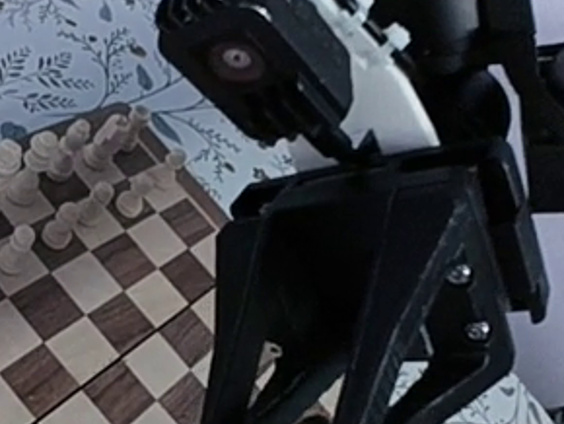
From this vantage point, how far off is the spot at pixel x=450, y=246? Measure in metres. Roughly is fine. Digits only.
0.17
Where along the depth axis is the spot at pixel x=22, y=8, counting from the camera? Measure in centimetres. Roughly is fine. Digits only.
49
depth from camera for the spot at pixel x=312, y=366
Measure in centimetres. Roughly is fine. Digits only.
21
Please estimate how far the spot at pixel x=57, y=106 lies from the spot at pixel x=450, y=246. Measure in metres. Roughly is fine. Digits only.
0.35
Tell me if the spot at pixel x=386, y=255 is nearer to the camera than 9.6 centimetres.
No.
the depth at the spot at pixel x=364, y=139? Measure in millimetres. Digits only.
209
